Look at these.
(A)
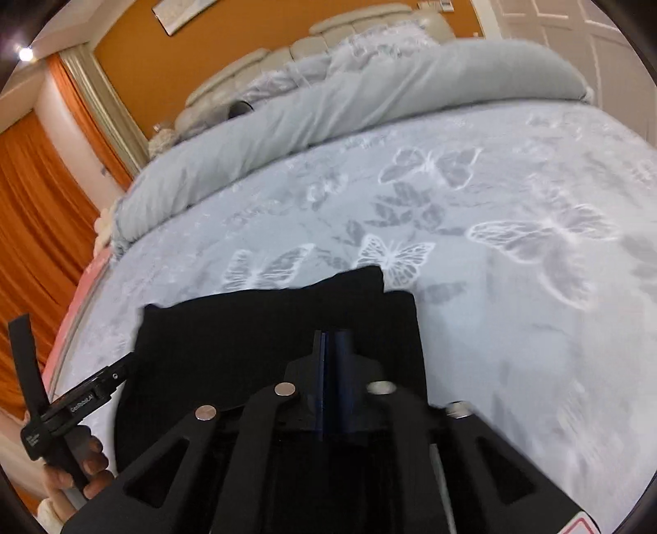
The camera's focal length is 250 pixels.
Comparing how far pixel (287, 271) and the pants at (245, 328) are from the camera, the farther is pixel (287, 271).
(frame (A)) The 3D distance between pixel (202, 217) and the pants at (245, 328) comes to 47.4 centimeters.
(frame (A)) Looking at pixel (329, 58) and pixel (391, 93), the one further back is pixel (329, 58).
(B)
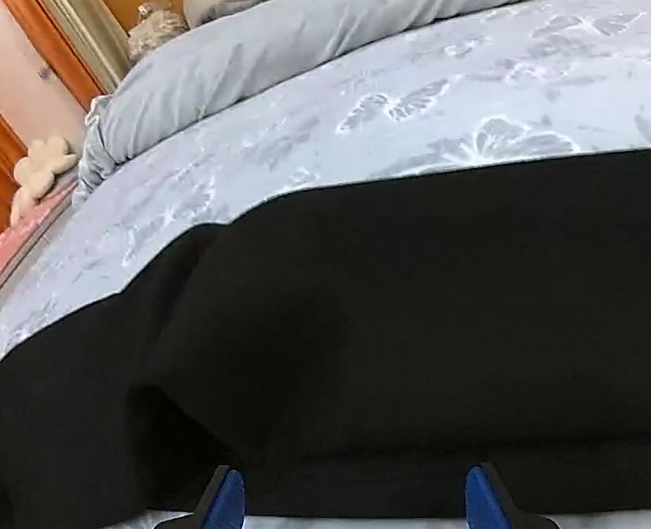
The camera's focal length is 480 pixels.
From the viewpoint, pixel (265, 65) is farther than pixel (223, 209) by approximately 43.7 centimeters.
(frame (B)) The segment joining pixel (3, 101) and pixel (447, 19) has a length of 235.5 centimeters.
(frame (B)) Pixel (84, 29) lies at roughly 187.2 centimeters from the camera.
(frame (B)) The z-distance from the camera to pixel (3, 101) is 206.1 centimeters.
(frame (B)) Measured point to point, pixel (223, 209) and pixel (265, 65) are 56.3 centimeters apart.
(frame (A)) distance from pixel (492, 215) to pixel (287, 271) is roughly 21.8 centimeters
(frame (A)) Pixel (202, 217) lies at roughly 55.4 centimeters from the camera.
